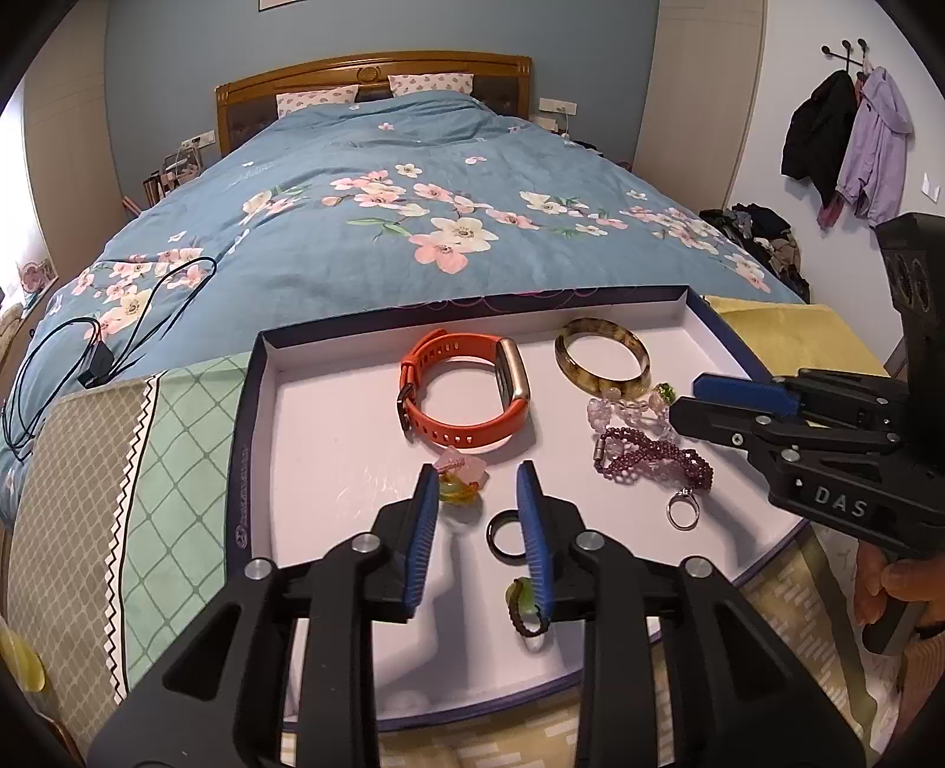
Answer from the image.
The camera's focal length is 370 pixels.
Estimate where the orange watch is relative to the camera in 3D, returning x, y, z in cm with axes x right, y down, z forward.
-1.9, -1.9, 19.8
